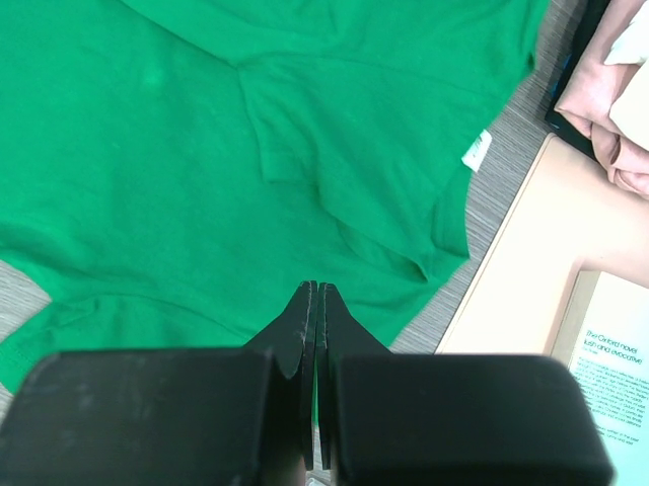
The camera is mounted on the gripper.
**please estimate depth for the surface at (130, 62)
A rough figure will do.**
About 255 mm

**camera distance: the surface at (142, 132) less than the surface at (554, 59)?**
Yes

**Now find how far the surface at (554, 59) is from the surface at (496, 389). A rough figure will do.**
About 375 mm

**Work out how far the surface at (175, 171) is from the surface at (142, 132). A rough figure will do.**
About 33 mm

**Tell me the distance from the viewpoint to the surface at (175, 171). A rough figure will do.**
About 263 mm

